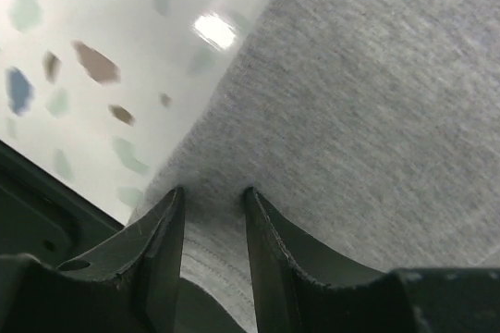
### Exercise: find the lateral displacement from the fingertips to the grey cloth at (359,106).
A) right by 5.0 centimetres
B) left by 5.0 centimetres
A

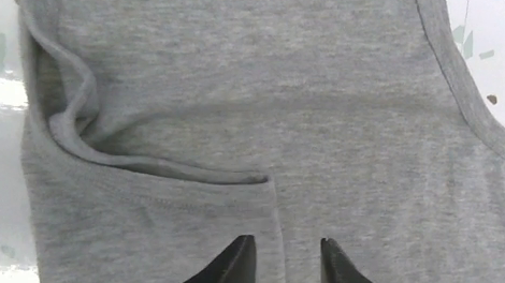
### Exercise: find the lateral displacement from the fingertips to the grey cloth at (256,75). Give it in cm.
left by 1.7 centimetres

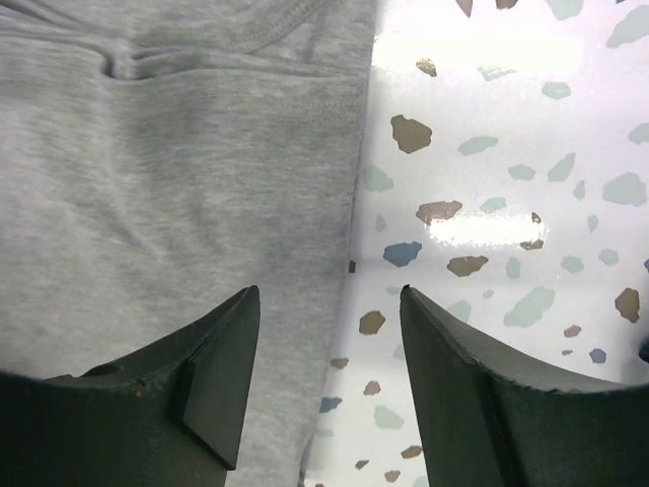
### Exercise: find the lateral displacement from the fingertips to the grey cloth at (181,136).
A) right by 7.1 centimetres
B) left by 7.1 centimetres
B

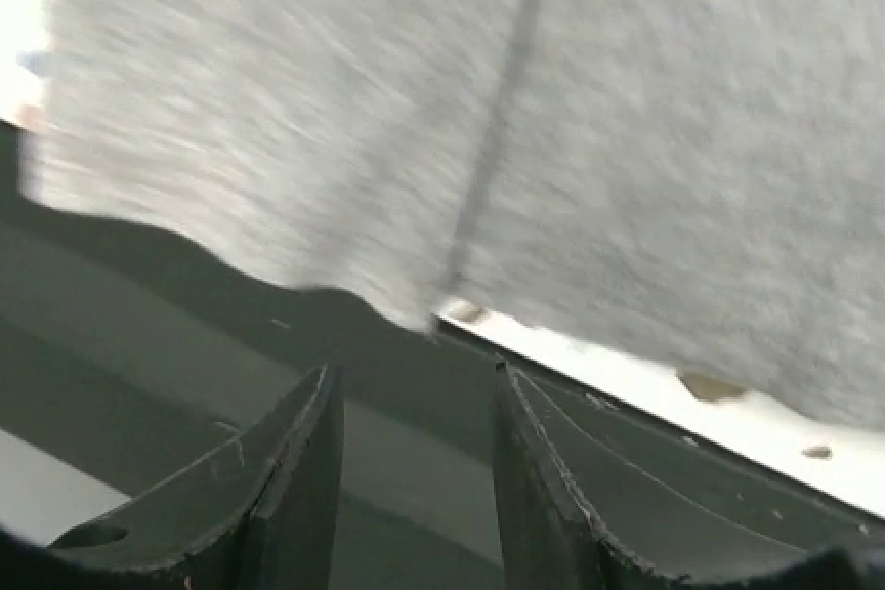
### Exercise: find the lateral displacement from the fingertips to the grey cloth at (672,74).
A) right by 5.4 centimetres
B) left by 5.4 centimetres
A

